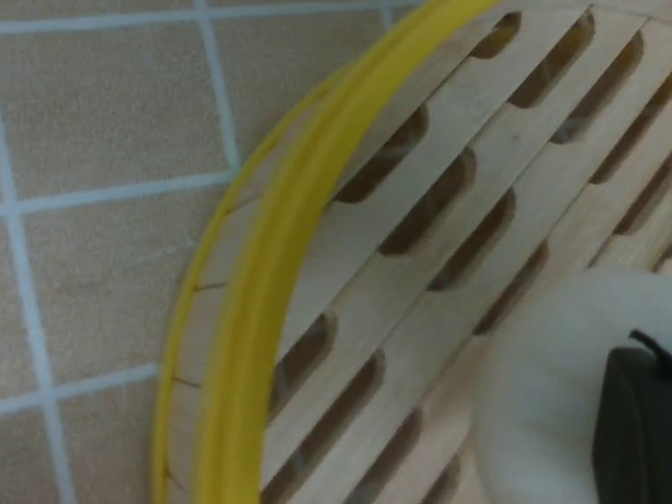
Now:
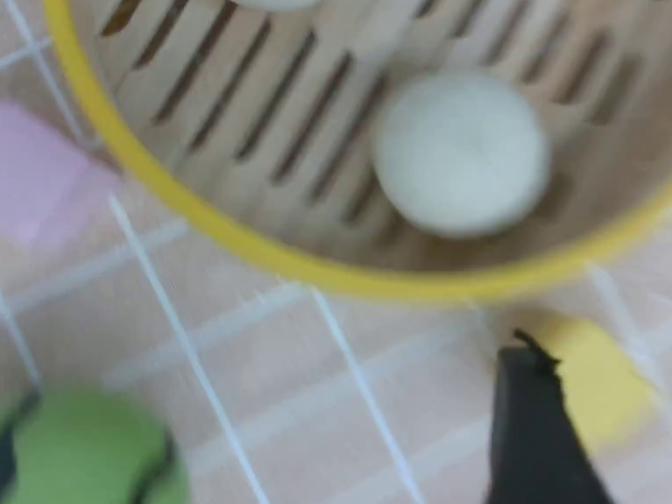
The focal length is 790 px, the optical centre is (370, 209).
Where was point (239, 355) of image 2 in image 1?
out of view
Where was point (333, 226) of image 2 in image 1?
out of view
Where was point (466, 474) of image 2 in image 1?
out of view
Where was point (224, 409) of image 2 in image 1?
out of view
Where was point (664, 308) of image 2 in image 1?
out of view
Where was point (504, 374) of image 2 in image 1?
on the gripper
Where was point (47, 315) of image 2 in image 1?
out of view
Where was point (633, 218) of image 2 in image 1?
out of view
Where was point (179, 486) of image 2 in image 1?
out of view
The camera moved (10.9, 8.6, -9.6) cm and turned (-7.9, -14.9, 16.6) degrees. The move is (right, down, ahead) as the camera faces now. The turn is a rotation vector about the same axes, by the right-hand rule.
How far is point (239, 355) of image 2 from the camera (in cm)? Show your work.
Match in image 1: out of view, so can't triangulate
Depth by eye ≈ 28.1 cm
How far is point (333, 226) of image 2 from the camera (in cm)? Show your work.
Match in image 1: out of view, so can't triangulate
Depth by eye ≈ 25.1 cm
